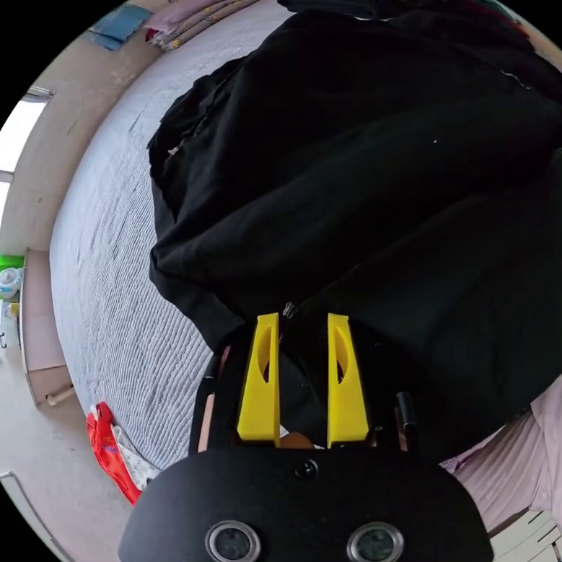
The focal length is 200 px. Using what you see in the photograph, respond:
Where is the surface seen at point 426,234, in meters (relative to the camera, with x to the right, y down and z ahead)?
(0.101, -0.037, 0.120)

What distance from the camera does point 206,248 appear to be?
16.0 cm

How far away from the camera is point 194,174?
0.24m

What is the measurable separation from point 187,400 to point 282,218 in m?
0.26

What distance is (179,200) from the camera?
257 mm

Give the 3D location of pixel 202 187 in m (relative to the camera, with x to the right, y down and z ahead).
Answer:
(-0.076, -0.090, 0.180)

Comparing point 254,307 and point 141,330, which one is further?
point 141,330

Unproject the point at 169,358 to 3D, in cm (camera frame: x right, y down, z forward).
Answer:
(-16.2, 10.2, 25.2)

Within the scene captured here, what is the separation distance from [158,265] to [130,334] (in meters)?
0.21

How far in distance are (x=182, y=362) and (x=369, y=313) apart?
23.5 cm

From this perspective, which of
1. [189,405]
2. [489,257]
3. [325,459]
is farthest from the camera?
[189,405]

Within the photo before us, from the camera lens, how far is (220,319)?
20.0 cm

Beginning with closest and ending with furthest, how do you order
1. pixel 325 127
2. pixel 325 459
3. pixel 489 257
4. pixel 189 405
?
pixel 325 459, pixel 489 257, pixel 325 127, pixel 189 405

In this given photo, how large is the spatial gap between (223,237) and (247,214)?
27 mm

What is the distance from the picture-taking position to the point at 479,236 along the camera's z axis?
102mm

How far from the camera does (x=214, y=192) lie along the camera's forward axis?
17.7cm

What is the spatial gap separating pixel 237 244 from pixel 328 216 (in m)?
0.07

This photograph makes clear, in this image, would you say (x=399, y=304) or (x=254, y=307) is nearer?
(x=399, y=304)

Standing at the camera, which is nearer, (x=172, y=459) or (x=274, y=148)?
(x=274, y=148)

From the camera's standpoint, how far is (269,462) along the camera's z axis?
4.1 cm

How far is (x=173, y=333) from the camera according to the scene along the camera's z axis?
250mm

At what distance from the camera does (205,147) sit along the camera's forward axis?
0.23m

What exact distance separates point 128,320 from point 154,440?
0.765 ft
